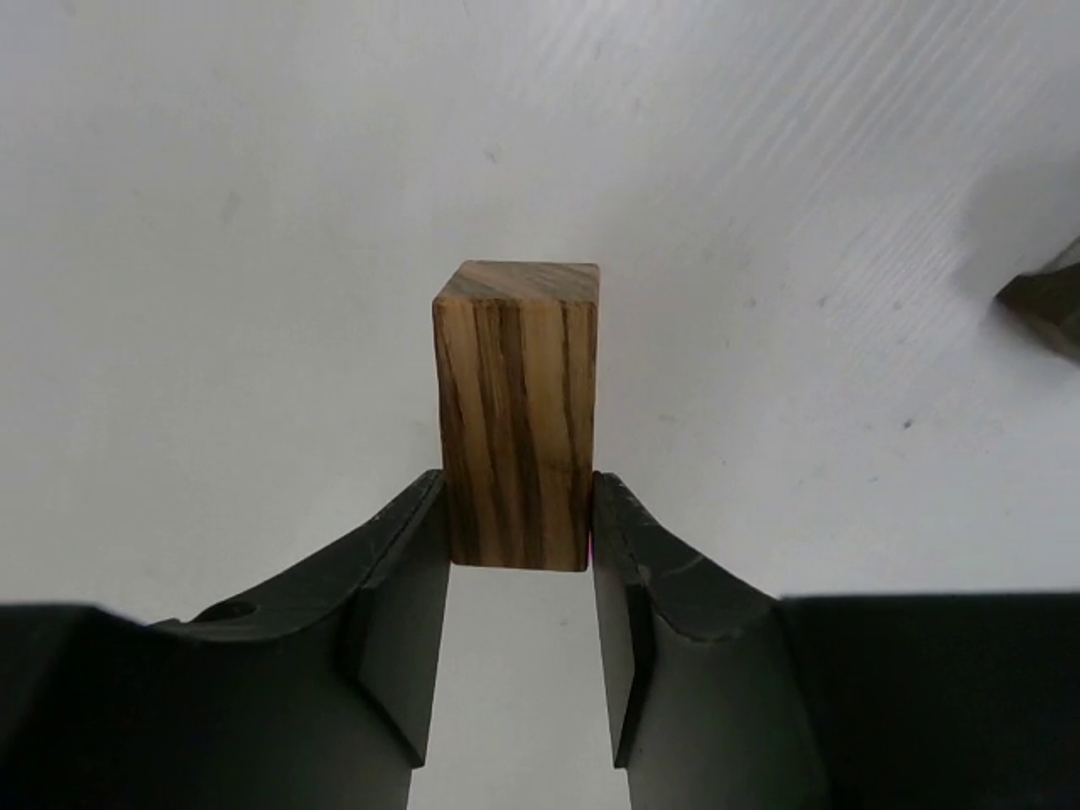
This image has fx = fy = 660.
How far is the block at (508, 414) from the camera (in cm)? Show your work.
Physical size ≈ 2.9 cm
Edge pixels: (441, 413), (593, 417)
Size in pixels = √((593 − 441)² + (417 − 413)²) = 152 px
Depth = focal length × physical size / size in pixels = 660 × 2.9 / 152 = 12.6 cm
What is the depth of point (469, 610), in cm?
24.3
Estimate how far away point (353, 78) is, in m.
0.17
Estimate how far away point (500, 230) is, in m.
0.19
